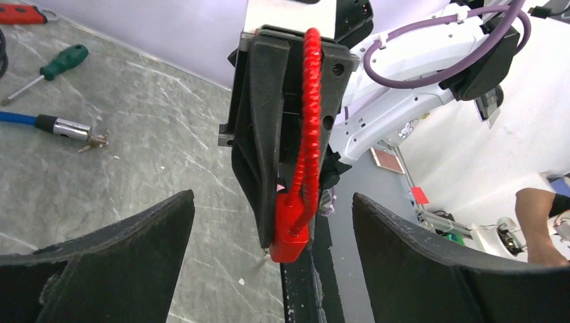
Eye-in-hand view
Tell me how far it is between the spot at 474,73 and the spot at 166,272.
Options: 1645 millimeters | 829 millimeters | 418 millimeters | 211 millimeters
418 millimeters
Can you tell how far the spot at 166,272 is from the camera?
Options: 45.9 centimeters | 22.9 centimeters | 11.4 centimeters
11.4 centimeters
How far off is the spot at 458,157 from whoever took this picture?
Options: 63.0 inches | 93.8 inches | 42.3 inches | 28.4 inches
63.0 inches
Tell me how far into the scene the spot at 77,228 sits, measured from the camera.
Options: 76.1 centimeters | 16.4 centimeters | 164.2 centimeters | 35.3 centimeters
35.3 centimeters
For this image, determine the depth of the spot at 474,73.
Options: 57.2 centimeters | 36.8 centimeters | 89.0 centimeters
36.8 centimeters
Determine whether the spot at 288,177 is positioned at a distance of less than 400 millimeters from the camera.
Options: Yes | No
Yes
